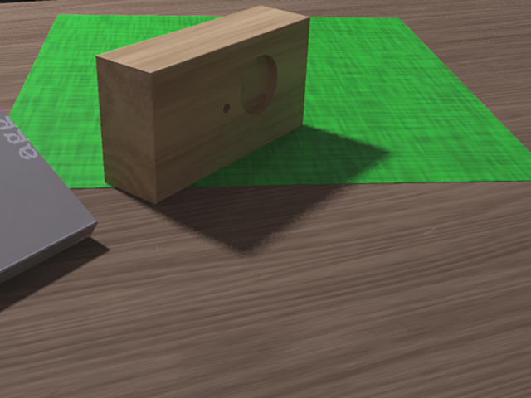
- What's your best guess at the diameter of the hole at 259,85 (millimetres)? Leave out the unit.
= 30
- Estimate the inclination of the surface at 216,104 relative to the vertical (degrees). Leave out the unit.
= 0
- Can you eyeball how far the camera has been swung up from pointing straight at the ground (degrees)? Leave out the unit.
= 61
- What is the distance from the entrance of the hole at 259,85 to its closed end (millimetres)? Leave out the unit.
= 6
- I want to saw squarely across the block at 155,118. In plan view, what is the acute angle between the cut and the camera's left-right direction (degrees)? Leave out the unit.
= 35
